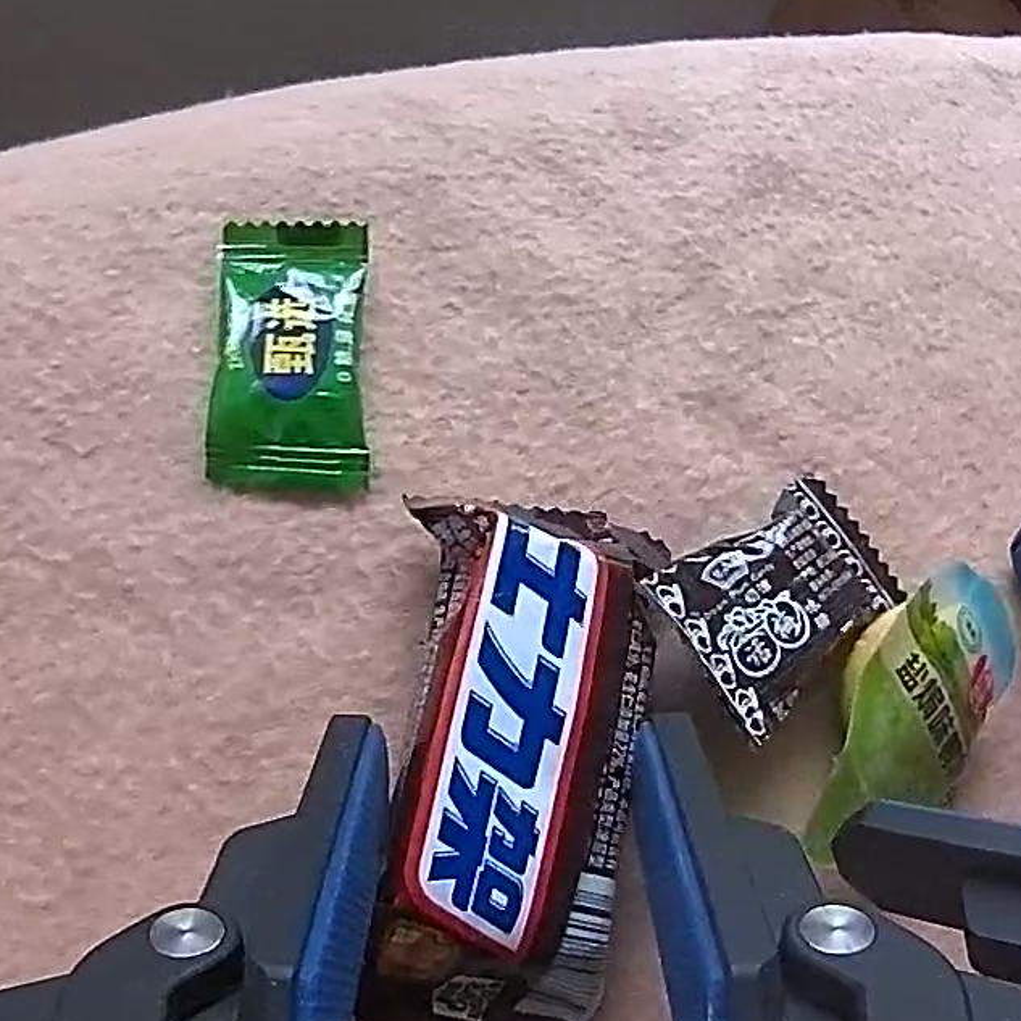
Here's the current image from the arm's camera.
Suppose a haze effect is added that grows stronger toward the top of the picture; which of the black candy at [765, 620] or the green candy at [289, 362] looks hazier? the green candy
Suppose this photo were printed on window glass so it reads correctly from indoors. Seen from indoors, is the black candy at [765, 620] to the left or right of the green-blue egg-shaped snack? left
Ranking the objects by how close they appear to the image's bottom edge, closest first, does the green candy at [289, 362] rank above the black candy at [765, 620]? no
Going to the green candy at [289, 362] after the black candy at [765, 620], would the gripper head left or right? left
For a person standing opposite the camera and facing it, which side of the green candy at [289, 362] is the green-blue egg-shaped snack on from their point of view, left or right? left
